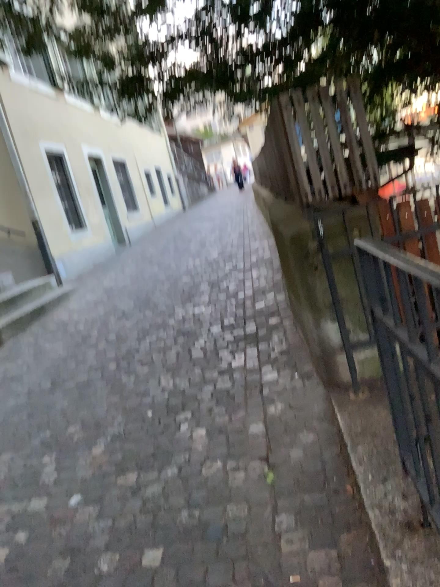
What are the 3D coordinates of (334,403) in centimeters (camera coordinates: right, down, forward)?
(60, 60, 253)

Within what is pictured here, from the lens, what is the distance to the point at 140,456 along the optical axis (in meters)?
2.52

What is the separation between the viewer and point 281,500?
1.94 meters

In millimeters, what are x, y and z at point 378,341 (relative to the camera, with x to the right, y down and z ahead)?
(440, 151, 1350)

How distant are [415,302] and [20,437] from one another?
2.62 m

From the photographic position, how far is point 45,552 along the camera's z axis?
2027 millimetres

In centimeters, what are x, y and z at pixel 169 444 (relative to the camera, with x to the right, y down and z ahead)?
(-26, 82, 256)

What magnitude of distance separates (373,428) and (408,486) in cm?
67

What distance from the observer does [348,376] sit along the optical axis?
256 cm

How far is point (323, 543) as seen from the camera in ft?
5.80

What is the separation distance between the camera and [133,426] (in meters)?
2.85

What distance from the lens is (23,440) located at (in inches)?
115

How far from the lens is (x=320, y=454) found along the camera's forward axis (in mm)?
2191

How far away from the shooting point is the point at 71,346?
13.8 ft

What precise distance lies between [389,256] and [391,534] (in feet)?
2.99

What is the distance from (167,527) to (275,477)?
48cm
